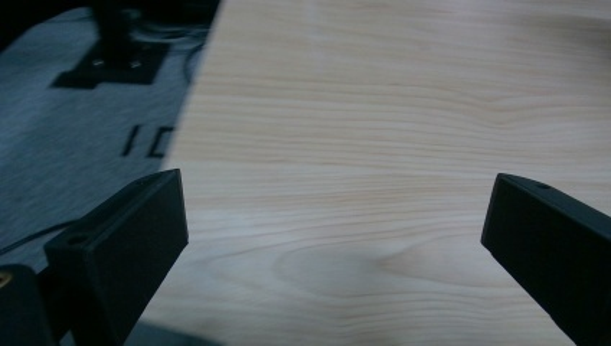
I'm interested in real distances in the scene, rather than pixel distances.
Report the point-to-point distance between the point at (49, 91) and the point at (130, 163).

about 378 millimeters

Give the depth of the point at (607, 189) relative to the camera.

about 172 millimeters

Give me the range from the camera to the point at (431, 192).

about 159 millimeters

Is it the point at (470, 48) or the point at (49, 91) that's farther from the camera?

the point at (49, 91)

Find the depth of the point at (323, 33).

about 265 millimeters

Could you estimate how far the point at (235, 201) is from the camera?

about 144 millimeters

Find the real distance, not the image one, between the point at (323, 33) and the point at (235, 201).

about 184 millimeters

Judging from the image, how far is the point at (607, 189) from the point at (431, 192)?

about 104 millimeters

